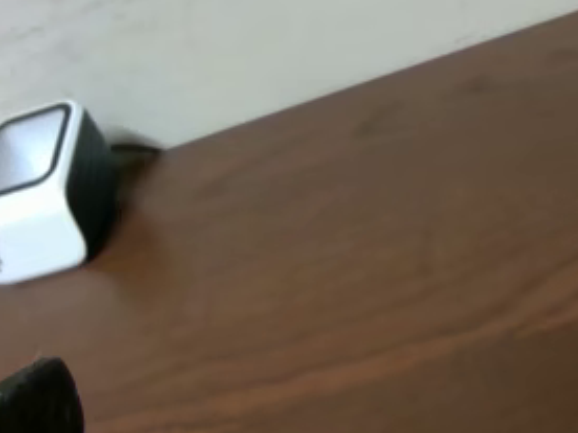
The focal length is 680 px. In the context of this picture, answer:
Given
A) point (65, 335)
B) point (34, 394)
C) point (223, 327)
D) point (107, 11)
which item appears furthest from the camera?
point (107, 11)

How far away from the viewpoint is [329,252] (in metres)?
0.420

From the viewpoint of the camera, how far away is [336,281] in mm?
396

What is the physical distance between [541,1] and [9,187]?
0.444m

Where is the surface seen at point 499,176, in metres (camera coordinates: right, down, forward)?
(0.132, -0.025, 0.412)

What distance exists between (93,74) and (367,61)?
0.235 meters

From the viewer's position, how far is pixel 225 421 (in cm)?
34.6

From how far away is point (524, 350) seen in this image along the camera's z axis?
0.301m

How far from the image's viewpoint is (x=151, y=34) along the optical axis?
58.4cm

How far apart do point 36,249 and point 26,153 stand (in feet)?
0.249

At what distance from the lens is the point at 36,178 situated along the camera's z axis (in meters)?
0.515

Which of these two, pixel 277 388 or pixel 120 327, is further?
pixel 120 327

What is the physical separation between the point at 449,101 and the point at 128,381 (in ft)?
0.981

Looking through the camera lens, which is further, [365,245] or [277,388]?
[365,245]

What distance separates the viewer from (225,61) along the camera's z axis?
1.954ft

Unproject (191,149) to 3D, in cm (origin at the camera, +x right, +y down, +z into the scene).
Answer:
(-8.3, -6.0, 62.1)

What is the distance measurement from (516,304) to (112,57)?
1.367ft

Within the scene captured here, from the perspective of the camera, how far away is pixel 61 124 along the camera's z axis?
54.6 cm

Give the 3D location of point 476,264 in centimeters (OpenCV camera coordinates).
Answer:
(10.1, 2.6, 35.9)

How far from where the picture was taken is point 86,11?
57.6 centimetres

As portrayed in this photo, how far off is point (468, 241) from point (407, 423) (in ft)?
0.389

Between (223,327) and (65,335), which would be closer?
(223,327)

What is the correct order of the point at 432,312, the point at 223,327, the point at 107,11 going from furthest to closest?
the point at 107,11 → the point at 223,327 → the point at 432,312
